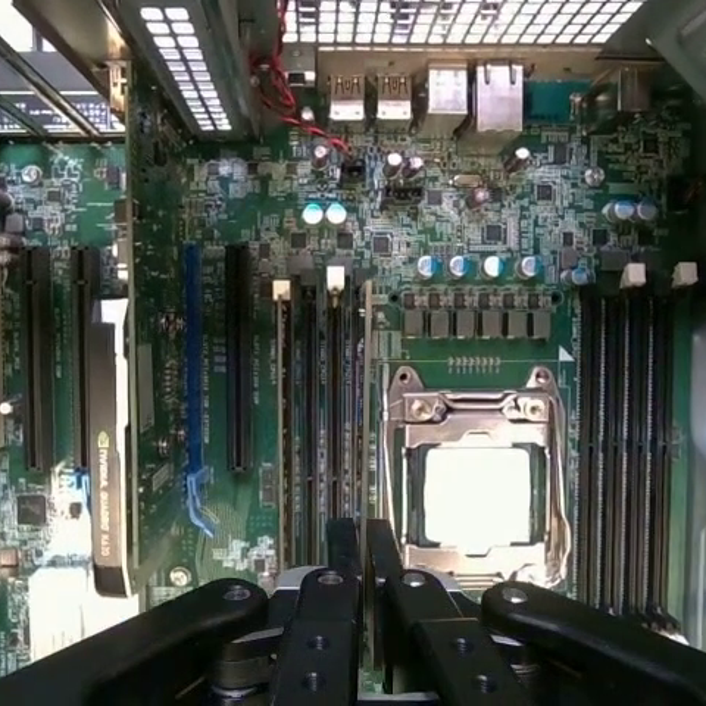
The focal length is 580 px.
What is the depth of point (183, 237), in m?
0.220
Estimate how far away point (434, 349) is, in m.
0.237
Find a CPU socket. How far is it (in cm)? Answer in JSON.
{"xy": [474, 456], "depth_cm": 23.2}
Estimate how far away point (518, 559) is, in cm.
23.6
